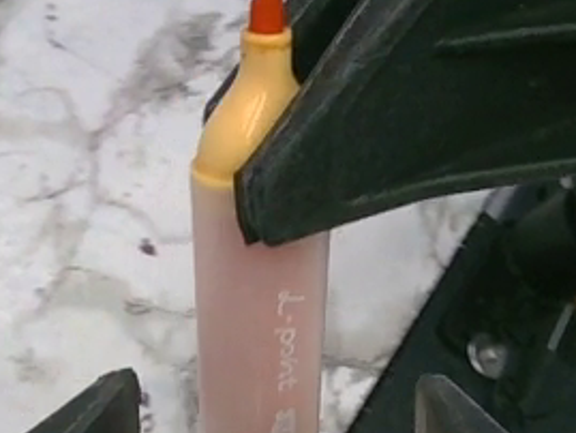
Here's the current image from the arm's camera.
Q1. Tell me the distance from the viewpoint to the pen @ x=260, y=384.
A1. Estimated at 143 millimetres.

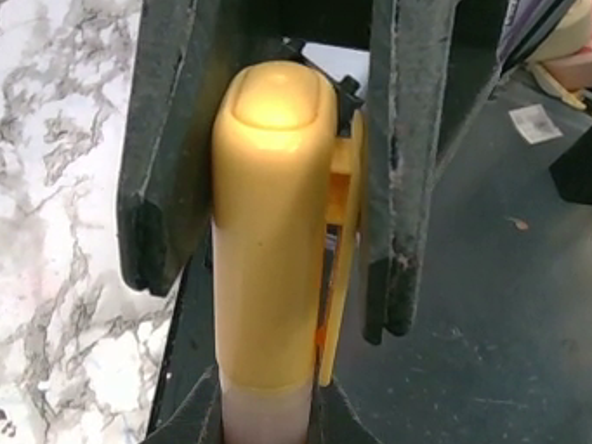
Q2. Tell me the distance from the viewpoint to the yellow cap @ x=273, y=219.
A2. Estimated at 83 millimetres.

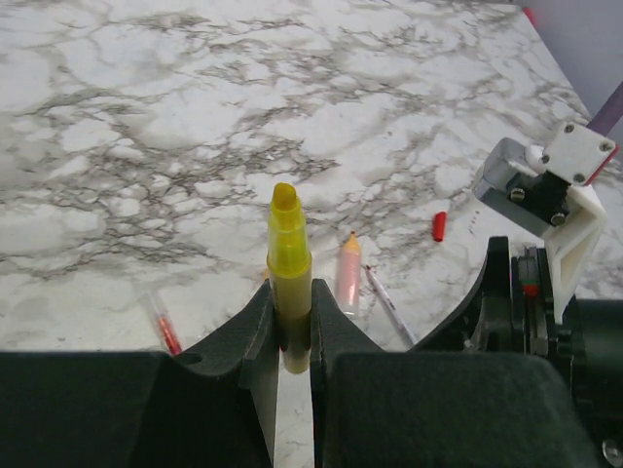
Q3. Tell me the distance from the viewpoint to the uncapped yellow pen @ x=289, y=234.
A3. Estimated at 81 millimetres.

